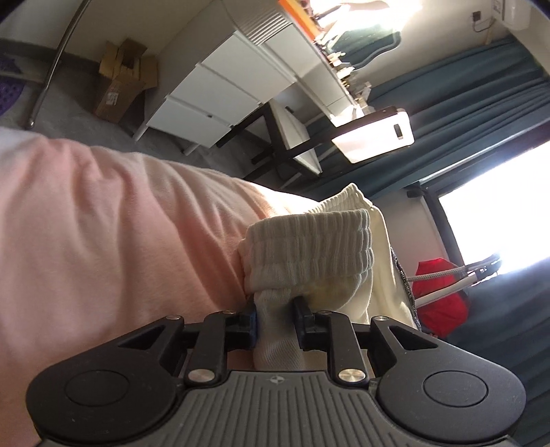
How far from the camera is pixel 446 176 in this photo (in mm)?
1548

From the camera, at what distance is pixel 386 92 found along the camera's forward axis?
1.608 metres

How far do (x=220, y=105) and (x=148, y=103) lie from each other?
1.094ft

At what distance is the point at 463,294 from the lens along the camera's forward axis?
1098 millimetres

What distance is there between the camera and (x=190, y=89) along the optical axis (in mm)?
832

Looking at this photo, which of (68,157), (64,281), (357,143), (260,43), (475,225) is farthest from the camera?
(475,225)

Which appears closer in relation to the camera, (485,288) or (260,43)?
(260,43)

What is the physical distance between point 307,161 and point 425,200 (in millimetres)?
918

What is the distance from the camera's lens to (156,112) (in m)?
0.881

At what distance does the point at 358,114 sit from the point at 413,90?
76.0 centimetres

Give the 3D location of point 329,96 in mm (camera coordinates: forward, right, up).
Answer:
(1101, 255, 693)

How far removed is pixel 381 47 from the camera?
3.911 feet

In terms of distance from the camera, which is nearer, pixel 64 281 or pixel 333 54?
pixel 64 281

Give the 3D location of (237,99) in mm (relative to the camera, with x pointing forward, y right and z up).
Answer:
(967, -169, 588)

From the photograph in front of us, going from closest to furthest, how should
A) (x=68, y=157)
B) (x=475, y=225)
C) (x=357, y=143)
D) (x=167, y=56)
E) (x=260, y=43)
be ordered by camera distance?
(x=68, y=157), (x=260, y=43), (x=167, y=56), (x=357, y=143), (x=475, y=225)

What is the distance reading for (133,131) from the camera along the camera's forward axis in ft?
3.219

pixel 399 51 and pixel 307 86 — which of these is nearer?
pixel 307 86

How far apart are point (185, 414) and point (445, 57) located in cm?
237.5

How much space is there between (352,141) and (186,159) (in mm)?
834

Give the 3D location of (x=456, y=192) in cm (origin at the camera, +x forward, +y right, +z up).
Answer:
(151.4, 129.7, 34.1)

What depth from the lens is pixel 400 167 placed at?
1.557m

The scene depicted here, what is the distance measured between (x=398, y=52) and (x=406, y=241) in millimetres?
1354

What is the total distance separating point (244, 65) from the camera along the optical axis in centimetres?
80.0
